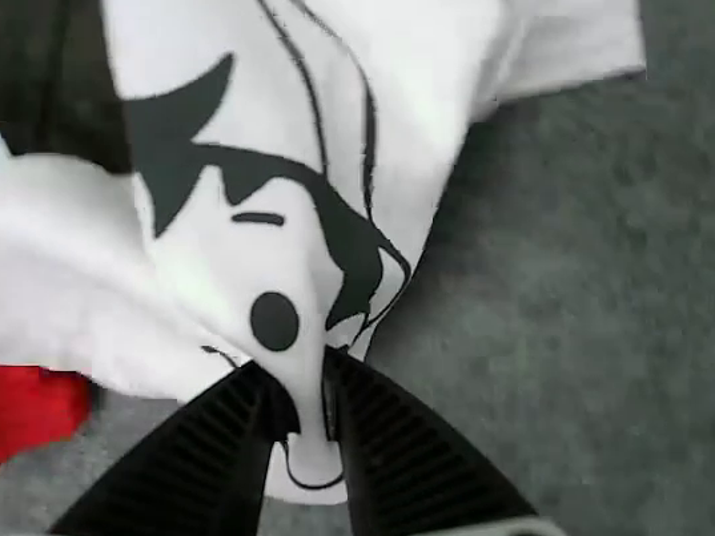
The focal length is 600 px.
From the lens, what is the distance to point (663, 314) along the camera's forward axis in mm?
232

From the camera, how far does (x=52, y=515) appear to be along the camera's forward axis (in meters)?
0.256

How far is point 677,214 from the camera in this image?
0.723 ft

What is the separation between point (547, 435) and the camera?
9.77 inches

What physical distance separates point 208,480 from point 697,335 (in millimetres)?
209

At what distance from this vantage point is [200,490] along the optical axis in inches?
3.47

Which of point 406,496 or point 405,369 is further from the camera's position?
point 405,369

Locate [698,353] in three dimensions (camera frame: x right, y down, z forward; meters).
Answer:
(0.130, 0.032, 0.238)

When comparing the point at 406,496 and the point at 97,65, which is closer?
the point at 406,496

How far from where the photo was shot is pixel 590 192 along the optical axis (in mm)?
217

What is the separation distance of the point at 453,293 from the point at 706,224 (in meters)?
0.092

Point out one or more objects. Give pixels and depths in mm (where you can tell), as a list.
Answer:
- black printed drawing (369, 138)
- dark cloth (35, 60): 187 mm

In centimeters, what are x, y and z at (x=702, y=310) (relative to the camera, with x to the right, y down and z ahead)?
(12.8, 1.6, 23.2)

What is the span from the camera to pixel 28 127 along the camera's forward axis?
0.193 meters

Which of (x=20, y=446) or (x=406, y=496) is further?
(x=20, y=446)

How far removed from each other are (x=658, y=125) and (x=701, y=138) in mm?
16

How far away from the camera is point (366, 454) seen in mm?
96

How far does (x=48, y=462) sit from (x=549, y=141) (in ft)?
0.763
